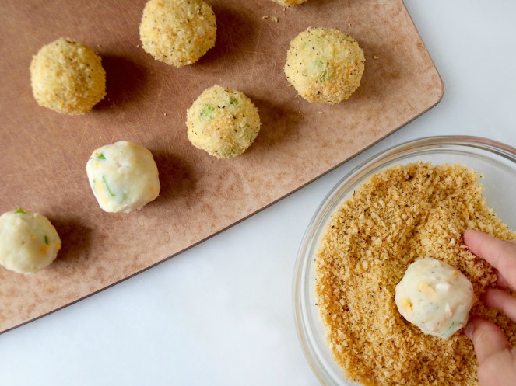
**Question:** Let's figure out how wide the pale dough ball at <324, 65> is. Report lengths in cm.
**Answer:** 4.0 centimetres

**Question:** Does the white uncoated ball at <434, 297> have a width larger than 2 centimetres? Yes or no?
**Answer:** yes

**Question:** What distance is the pale dough ball at <324, 65> from the camera at in cm?
**Answer:** 34.6 centimetres

**Question:** Along the viewing direction, how far away is the white uncoated ball at <434, 297> in cm?
**Answer:** 32.6 centimetres

